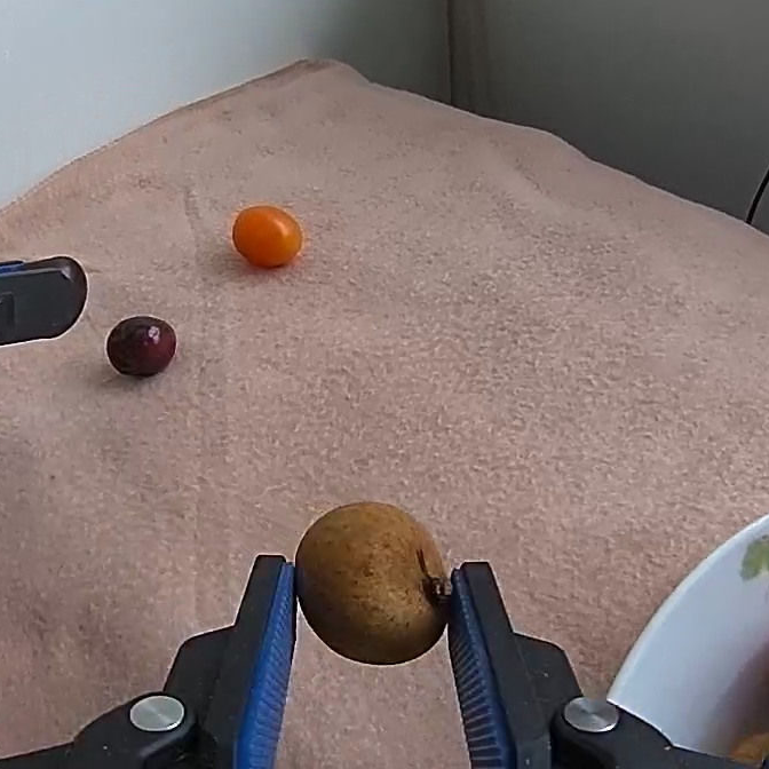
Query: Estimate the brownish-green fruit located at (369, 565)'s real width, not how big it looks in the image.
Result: 0.026 metres
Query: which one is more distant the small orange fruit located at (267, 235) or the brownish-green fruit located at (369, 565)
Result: the small orange fruit
